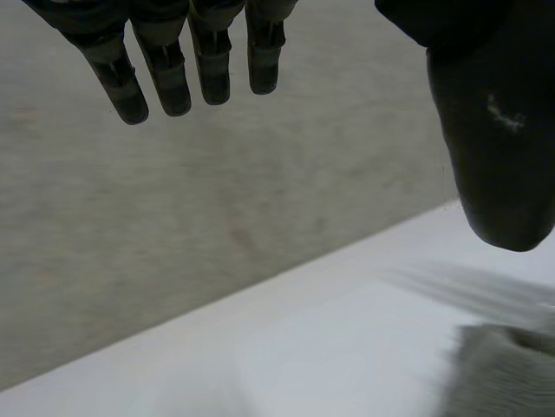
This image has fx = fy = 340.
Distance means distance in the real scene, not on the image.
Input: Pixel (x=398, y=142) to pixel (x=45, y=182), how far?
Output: distance from pixel (x=398, y=142) to pixel (x=45, y=182) is roughly 73.5 cm
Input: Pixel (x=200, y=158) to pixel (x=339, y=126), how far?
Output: distance from pixel (x=200, y=158) to pixel (x=339, y=126) is roughly 31.7 cm
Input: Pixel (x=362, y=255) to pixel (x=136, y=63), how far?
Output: distance from pixel (x=362, y=255) to pixel (x=136, y=63) is roughly 55.6 cm
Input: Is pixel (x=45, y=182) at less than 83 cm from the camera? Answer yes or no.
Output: Yes.
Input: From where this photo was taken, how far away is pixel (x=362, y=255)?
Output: The z-distance from the camera to pixel (x=362, y=255) is 69.9 cm.
